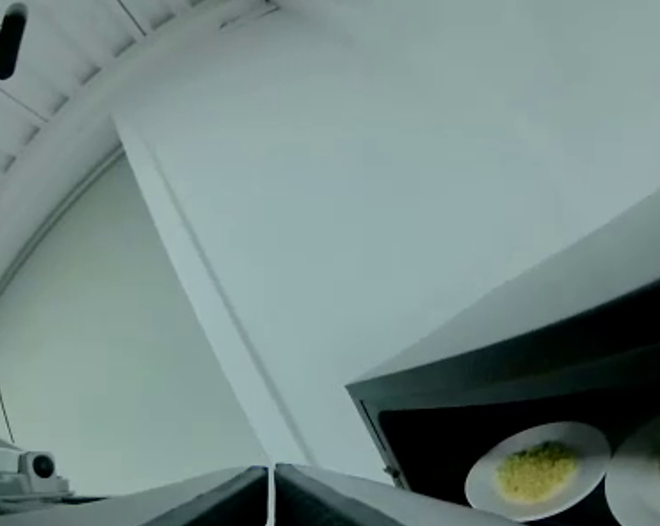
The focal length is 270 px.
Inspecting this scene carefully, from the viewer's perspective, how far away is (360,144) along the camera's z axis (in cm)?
84.5

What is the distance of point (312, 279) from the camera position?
2.394 feet

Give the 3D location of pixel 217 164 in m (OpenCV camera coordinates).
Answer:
(-0.370, -0.355, 0.890)

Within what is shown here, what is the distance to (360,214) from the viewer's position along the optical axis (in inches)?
30.38

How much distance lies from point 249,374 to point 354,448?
1.130 ft

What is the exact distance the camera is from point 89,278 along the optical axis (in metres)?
0.97

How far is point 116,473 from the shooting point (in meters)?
0.67

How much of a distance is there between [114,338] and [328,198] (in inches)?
39.30

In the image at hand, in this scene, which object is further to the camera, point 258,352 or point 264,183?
point 264,183

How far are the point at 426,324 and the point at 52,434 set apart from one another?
5.717 feet

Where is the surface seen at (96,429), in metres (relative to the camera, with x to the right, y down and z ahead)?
(-0.996, 0.668, 0.734)

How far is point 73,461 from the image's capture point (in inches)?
26.59

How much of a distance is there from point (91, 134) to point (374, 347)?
1.71 meters

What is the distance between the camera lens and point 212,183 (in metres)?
0.87

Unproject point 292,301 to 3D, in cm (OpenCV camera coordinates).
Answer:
(-9.9, 10.1, 71.6)

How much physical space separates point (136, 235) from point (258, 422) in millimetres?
961

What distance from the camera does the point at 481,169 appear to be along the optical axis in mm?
775

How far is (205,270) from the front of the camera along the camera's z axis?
0.76 m

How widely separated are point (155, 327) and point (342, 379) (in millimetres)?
737

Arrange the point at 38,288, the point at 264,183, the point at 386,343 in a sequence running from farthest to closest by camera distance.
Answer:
the point at 38,288, the point at 264,183, the point at 386,343

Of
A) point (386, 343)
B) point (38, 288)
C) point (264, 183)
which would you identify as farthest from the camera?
point (38, 288)

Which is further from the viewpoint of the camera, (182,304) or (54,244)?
(54,244)
